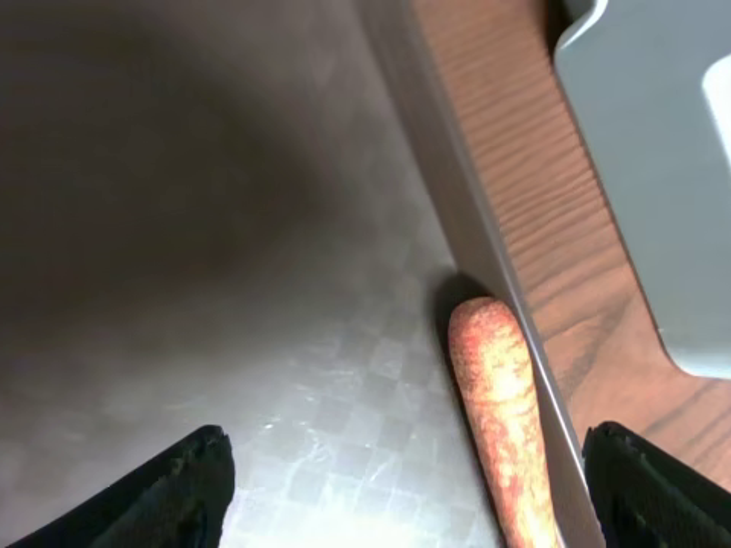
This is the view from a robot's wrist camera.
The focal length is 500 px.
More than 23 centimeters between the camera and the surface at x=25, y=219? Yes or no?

no

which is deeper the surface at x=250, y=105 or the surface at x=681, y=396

It would be the surface at x=681, y=396.

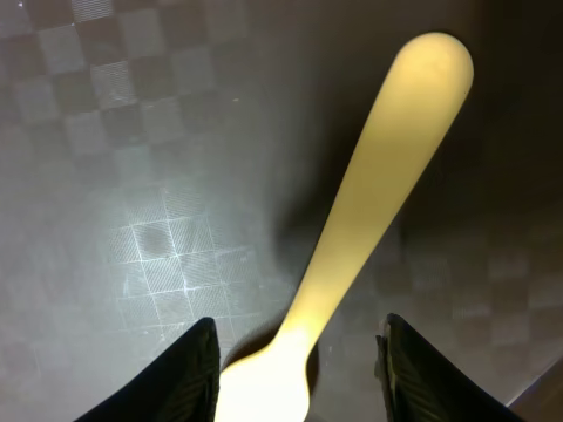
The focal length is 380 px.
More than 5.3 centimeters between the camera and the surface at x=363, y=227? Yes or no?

yes

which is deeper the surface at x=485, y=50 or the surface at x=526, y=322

It would be the surface at x=526, y=322.

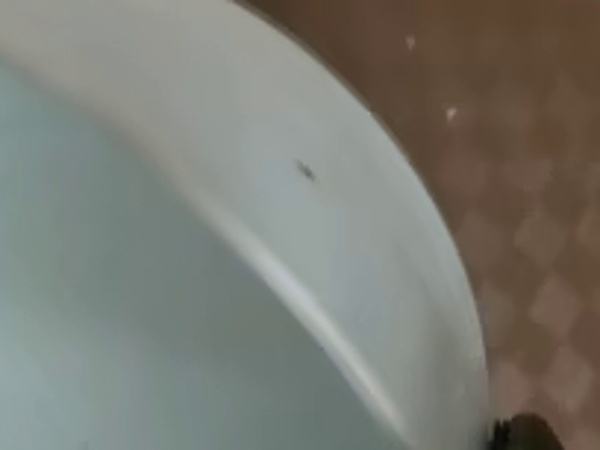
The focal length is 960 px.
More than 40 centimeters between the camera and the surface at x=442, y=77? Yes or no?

no

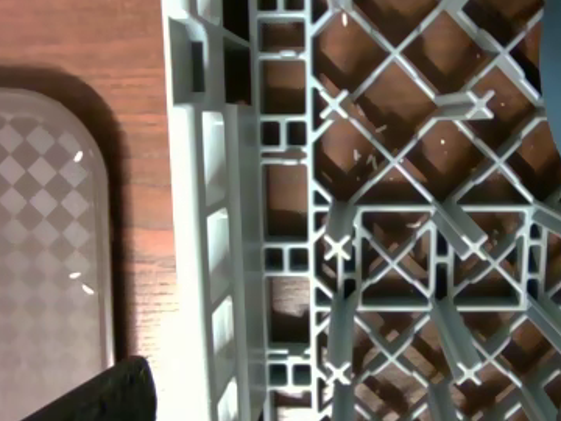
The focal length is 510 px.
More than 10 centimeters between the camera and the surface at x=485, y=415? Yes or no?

yes

